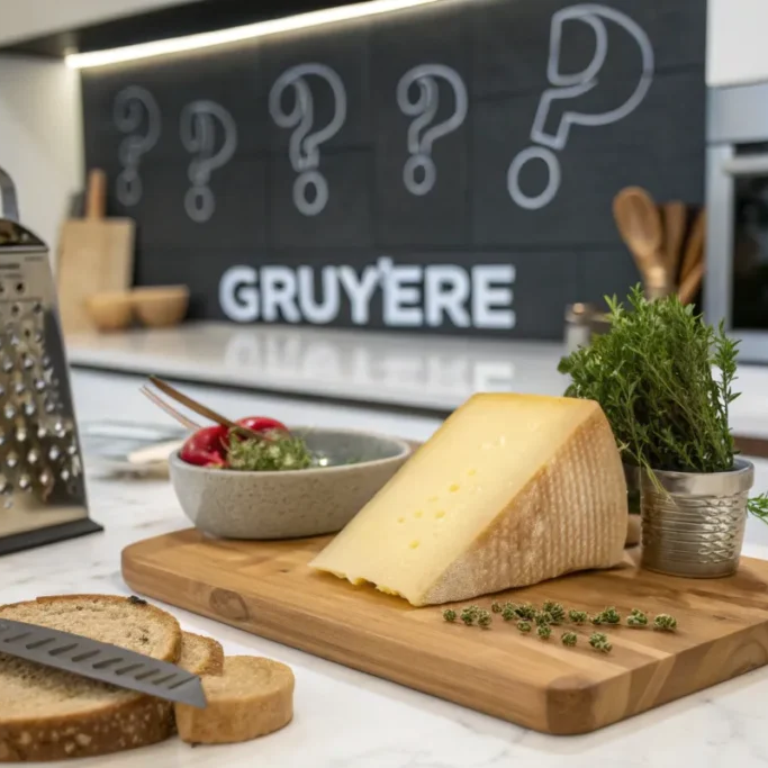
<question>From the image, estimate how long the small bowl in background @ 291,487 really is. (in mm) Format: JSON</question>
<answer>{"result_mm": 140}</answer>
<question>Which is further off, the bread knife or the small bowl in background @ 291,487? Format: JSON</question>
<answer>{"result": "small bowl in background"}</answer>
<question>Grasp planning: width of the wedge of gruyère cheese @ 490,505? (in mm) Format: JSON</question>
<answer>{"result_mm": 101}</answer>
